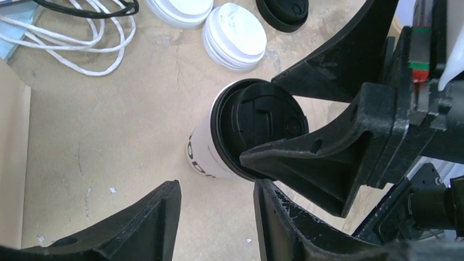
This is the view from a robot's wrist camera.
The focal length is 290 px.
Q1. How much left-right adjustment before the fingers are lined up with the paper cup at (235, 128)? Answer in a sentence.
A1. I'd say 0.4 inches right.

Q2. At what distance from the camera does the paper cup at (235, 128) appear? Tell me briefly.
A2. 8.4 inches, roughly.

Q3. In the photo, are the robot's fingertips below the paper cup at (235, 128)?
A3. Yep.

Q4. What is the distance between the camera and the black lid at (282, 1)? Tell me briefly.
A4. Close to 16.2 inches.

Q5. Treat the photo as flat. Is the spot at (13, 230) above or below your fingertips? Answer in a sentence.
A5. The spot at (13, 230) appears below the fingertips in the photo.

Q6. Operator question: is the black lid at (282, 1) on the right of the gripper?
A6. Yep.

